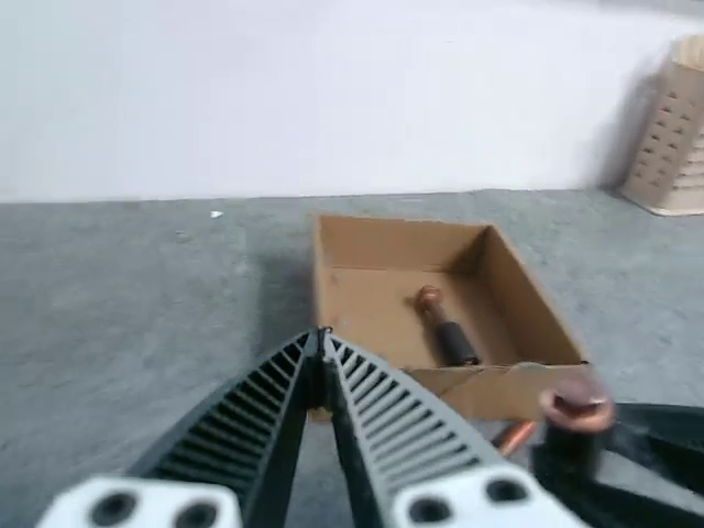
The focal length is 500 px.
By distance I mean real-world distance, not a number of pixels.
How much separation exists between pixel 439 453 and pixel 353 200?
17.52 inches

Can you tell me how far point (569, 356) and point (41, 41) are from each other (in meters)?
0.43

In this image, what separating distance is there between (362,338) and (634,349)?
20.8cm

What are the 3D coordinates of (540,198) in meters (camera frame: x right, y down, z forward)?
(0.222, -0.077, 0.585)

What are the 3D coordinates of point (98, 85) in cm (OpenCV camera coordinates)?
(-20.3, -14.3, 39.8)

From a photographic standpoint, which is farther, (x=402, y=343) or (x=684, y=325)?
(x=684, y=325)

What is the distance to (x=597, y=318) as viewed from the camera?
1.314 feet

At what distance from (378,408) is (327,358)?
0.03 m

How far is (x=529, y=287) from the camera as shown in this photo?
34.2 cm

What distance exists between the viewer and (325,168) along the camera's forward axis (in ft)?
1.66

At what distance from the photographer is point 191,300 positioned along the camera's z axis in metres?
0.35

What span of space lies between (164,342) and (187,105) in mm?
218

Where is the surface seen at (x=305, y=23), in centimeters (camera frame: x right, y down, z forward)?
(-4.0, -20.3, 42.2)

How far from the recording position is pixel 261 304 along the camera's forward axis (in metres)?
0.36

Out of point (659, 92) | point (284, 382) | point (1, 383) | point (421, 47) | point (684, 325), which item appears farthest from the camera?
point (659, 92)

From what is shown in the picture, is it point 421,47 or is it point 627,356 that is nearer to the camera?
point 627,356

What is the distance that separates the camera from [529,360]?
0.34 metres

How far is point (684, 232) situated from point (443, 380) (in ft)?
1.44

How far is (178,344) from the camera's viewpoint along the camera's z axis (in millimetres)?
318

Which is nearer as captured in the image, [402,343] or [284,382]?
[284,382]

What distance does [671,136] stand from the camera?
1.829 feet

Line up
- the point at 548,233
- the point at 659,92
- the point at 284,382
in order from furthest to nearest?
the point at 659,92
the point at 548,233
the point at 284,382

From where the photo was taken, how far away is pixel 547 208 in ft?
1.85
